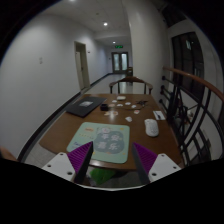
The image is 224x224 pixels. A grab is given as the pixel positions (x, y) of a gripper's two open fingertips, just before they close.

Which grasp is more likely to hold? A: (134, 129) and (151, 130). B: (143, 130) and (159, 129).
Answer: B

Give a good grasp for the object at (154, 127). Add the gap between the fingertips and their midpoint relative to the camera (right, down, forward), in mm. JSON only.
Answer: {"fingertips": [[143, 126], [159, 129]], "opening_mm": 84, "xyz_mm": [198, 82, 407]}

